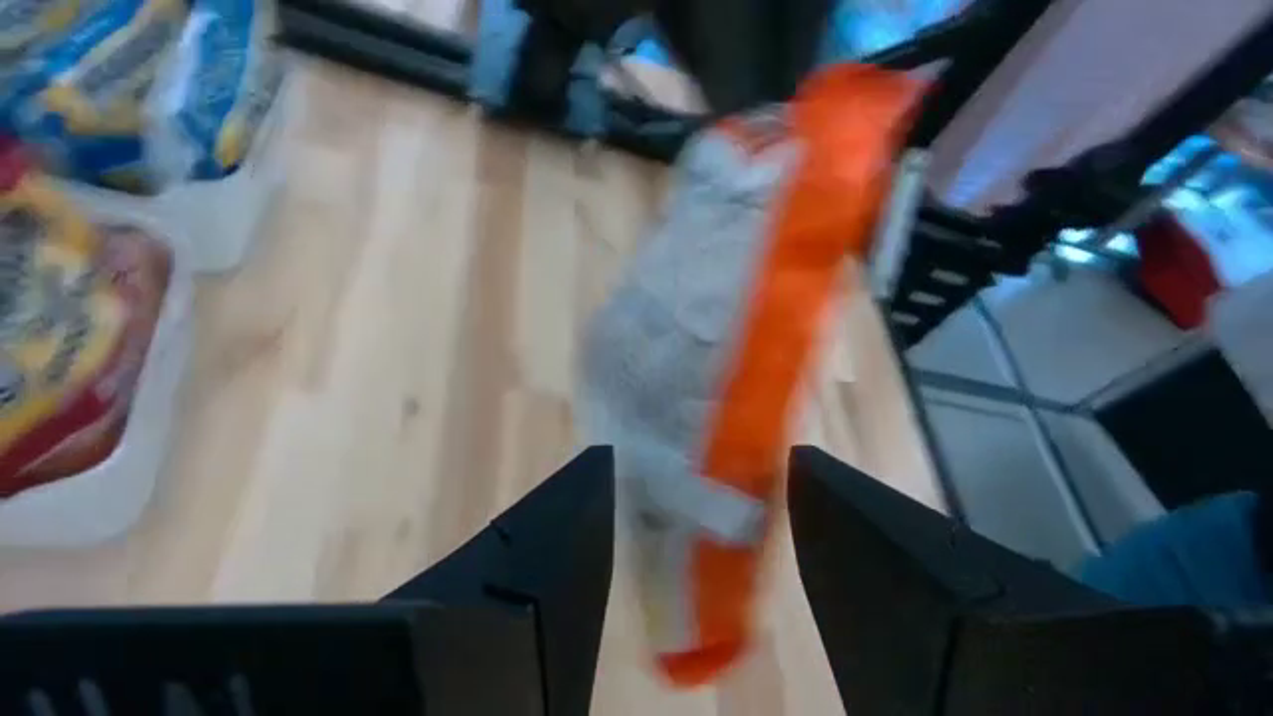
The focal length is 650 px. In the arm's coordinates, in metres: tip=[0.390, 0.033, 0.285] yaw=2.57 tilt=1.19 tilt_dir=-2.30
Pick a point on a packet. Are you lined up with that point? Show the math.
Packet: pixel (746, 378)
Going straight down, the gripper lands at: (701, 476)
Gap right in the image ~ 0.002 m
Gap up in the image ~ 0.010 m
Image right, in the arm's axes = (cos(yaw), sin(yaw)) = (cos(2.57), sin(2.57)) = (-0.841, 0.541)
Image up, in the arm's axes = (-sin(yaw), cos(yaw)) = (-0.541, -0.841)
Move = gap right * image right + gap up * image up = 0.002 * (-0.841, 0.541) + 0.010 * (-0.541, -0.841) = (-0.007, -0.007) m
Target = tip + move = (0.390, 0.033) + (-0.007, -0.007) = (0.383, 0.026) m
Distance to move = sqrt((-0.007)**2 + (-0.007)**2) = 0.010 m
Lined up (within 0.02 m)? 0.010 < 0.02, so yes
